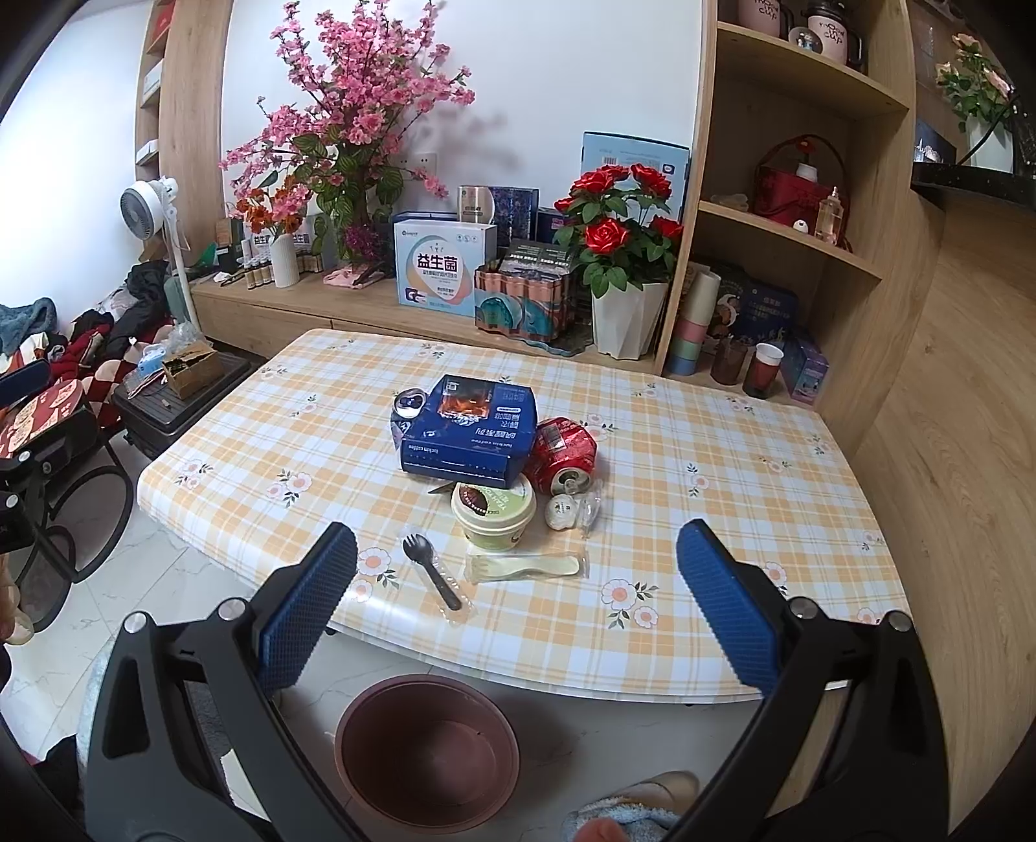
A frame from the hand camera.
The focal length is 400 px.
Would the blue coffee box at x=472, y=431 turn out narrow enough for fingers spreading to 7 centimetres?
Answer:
No.
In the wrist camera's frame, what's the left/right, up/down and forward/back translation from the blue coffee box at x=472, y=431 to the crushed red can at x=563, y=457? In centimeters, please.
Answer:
11 to the right; 3 down; 3 forward
